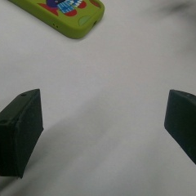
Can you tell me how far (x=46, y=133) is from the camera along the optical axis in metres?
0.126

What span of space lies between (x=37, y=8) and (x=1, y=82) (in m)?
0.095

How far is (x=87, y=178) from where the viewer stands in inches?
4.74

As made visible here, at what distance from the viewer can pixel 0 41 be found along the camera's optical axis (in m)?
0.154

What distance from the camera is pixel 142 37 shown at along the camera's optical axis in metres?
0.238

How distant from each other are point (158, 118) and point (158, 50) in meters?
0.105

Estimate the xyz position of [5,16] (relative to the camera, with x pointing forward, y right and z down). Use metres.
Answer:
(0.173, -0.095, -0.083)

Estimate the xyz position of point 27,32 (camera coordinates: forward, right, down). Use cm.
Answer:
(17.2, -7.1, -6.6)

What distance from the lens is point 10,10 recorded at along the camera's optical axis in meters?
0.181

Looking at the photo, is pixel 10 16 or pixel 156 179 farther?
pixel 10 16

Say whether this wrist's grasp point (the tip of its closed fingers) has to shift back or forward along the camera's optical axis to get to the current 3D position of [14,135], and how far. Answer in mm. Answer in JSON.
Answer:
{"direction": "back", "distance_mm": 49}

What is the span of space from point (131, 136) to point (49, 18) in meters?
0.144

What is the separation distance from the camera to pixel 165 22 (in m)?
0.280

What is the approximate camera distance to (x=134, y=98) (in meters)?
0.175

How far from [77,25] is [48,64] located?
57 millimetres

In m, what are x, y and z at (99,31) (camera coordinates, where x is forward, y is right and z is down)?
(0.212, 0.001, -0.080)

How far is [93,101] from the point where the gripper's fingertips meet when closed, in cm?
4.3

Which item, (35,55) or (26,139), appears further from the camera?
(35,55)

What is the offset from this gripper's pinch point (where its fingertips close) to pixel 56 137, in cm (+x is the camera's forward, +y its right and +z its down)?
(1.4, -3.2, 2.2)

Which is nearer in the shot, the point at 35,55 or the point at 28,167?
the point at 28,167

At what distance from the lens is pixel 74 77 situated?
0.162 metres

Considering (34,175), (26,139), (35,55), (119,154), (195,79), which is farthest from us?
(195,79)

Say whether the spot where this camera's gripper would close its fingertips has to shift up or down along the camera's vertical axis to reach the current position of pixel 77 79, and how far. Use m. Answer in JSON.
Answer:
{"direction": "up", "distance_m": 0.023}

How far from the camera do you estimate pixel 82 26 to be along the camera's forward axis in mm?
189

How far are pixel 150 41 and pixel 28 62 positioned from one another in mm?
163

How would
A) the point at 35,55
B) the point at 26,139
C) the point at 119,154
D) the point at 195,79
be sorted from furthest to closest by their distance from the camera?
the point at 195,79 > the point at 35,55 > the point at 119,154 > the point at 26,139

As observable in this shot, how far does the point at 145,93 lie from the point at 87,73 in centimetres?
6.3
